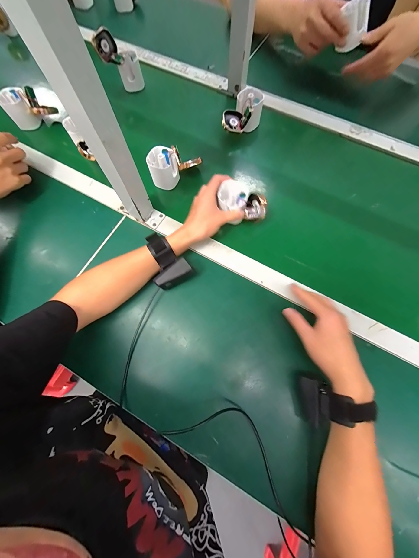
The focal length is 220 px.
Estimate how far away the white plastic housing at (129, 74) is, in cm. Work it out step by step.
Opposite edges: (125, 51), (135, 92)
Physical span ≈ 11.0 cm
Span in the image = √((135 - 125)² + (92 - 51)²) = 42 px
Distance from the camera = focal length × physical span / span in the image = 220 × 11.0 / 42 = 57.6 cm
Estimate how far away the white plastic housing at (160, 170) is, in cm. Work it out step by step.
Opposite edges: (156, 146), (171, 190)
Physical span ≈ 9.9 cm
Span in the image = √((171 - 156)² + (190 - 146)²) = 46 px
Distance from the camera = focal length × physical span / span in the image = 220 × 9.9 / 46 = 47.3 cm
